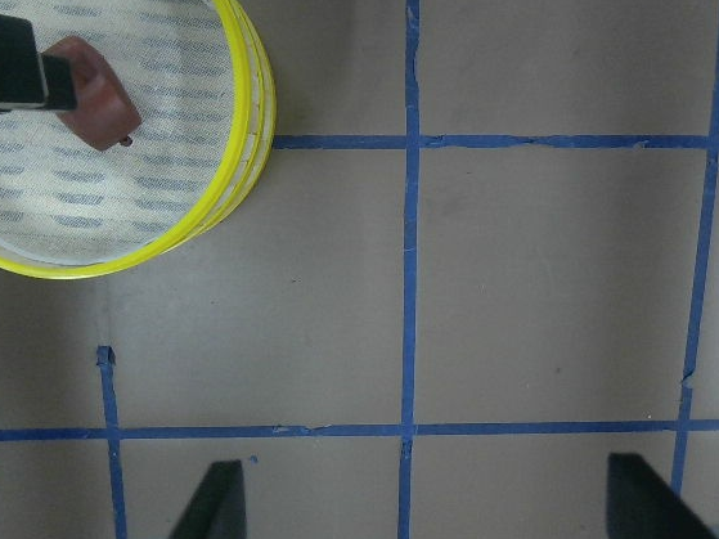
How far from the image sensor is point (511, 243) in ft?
1.547

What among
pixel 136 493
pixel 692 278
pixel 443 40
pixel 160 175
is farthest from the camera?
pixel 136 493

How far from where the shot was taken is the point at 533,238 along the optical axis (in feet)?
1.544

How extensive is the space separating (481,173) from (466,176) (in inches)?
0.48

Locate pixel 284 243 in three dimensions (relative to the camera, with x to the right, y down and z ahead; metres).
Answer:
(-0.059, -0.020, 0.472)

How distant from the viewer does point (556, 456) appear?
51.3 centimetres

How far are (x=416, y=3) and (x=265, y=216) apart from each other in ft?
0.640

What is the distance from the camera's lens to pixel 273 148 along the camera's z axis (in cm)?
45.6

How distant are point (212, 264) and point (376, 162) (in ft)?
0.496

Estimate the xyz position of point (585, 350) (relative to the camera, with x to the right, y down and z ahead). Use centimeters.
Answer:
(18.8, 6.7, 49.3)

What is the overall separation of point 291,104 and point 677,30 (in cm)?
29.4

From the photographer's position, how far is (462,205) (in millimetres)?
465

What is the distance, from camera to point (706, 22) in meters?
0.434

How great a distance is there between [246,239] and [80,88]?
170mm

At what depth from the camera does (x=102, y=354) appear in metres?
0.491

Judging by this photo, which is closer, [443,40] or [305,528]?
[443,40]

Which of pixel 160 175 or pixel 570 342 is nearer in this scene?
pixel 160 175

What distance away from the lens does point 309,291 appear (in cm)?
48.1

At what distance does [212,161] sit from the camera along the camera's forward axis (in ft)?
1.222

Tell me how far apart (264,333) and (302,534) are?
0.606 ft

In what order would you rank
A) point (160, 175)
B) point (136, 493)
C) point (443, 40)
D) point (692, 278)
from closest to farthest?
point (160, 175) < point (443, 40) < point (692, 278) < point (136, 493)

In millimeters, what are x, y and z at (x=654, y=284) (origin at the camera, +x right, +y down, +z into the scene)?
(240, 13, 480)

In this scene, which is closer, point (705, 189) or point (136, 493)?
point (705, 189)
